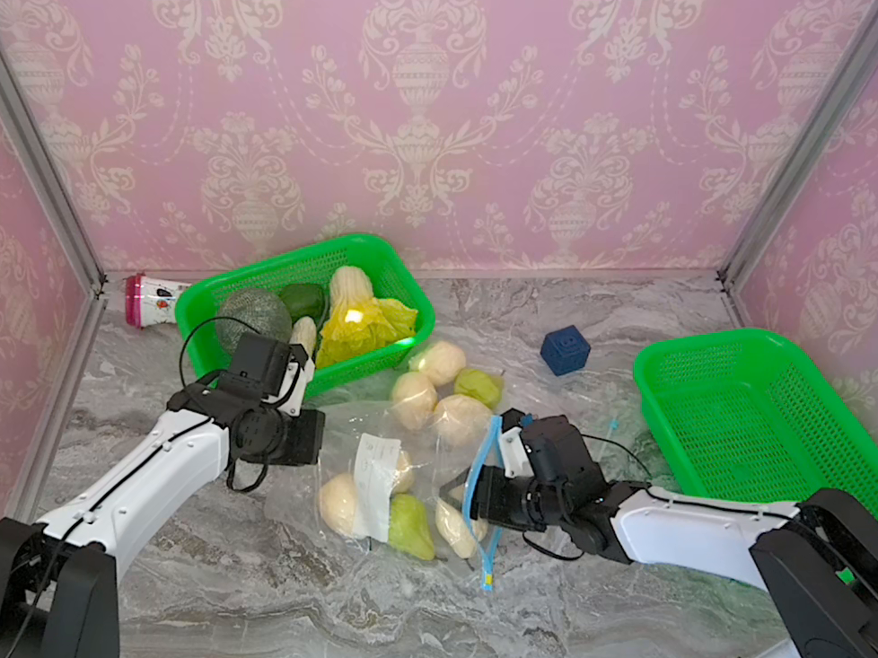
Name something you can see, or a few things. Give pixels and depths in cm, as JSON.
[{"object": "cream pear outside bag", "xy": [442, 361], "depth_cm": 103.3}, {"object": "green avocado", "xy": [301, 299], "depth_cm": 111.6}, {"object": "blue cube", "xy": [566, 350], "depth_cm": 105.7}, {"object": "yellow-green lettuce", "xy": [353, 329], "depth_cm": 101.5}, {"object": "pink white bottle", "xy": [148, 301], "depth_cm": 109.4}]
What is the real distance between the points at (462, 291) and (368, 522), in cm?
50.3
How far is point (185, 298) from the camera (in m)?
1.071
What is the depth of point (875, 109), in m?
0.919
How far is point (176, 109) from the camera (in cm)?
100.2
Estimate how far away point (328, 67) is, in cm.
94.8
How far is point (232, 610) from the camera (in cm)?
85.8
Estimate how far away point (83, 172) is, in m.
1.092
